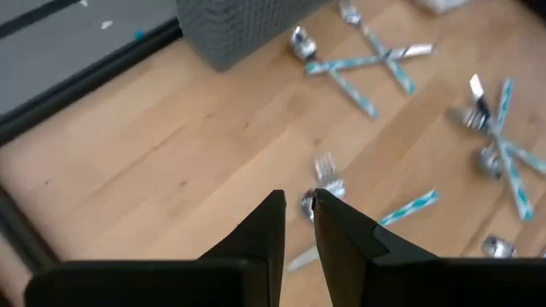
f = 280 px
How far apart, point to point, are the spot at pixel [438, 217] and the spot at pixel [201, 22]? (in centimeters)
40.1
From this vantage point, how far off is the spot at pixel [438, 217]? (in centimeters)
37.4
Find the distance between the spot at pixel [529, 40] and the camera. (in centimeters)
51.7
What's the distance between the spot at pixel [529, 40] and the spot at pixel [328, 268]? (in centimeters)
68.2
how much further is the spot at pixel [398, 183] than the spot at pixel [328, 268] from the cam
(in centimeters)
29.6
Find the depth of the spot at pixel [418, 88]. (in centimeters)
44.0
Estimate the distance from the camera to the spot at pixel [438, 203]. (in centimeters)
38.1
